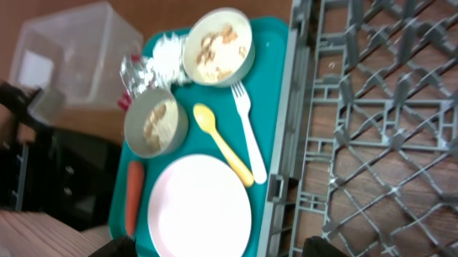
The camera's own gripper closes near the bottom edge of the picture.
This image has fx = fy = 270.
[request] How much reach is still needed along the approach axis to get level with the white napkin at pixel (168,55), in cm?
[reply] 41.2 cm
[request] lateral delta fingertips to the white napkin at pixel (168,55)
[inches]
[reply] left: 3.4 in
